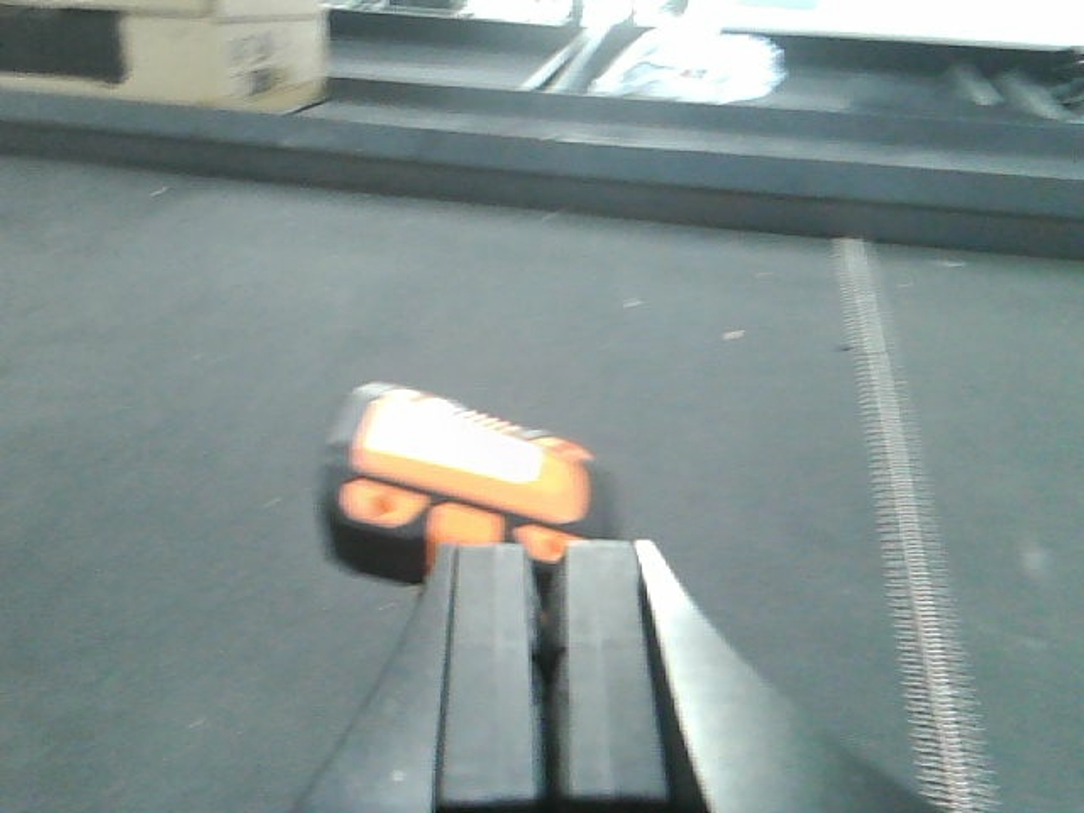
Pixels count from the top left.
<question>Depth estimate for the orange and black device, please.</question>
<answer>27.9 cm.</answer>
